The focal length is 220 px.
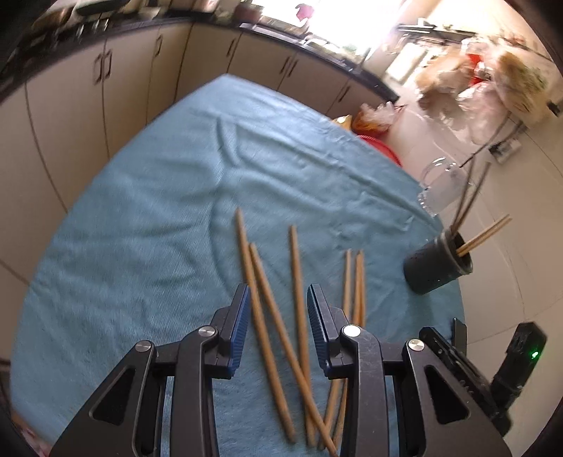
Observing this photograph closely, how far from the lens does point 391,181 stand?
1.487ft

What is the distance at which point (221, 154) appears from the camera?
264 millimetres

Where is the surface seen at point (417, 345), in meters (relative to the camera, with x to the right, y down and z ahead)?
(0.052, 0.042, 0.061)

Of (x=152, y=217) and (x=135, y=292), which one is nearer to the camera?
(x=135, y=292)

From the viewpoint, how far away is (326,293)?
22.4 centimetres

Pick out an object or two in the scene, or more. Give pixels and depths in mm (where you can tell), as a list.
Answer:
- clear glass jar [440,186]
- table [141,228]: 172 mm

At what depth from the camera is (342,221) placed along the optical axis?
29.4cm

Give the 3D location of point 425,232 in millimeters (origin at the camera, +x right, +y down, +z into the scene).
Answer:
(332, -4, 411)

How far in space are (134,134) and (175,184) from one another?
1.257 meters

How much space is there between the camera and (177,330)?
0.146 metres

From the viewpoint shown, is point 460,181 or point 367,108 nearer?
point 460,181

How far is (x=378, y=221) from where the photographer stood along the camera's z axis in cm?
33.6

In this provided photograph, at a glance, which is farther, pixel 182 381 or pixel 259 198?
pixel 259 198

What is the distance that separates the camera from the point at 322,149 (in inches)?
14.96

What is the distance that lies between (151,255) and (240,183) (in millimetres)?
134

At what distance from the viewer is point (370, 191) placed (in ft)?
1.234

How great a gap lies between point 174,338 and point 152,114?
4.937 ft

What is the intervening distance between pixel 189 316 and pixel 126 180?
0.514 feet
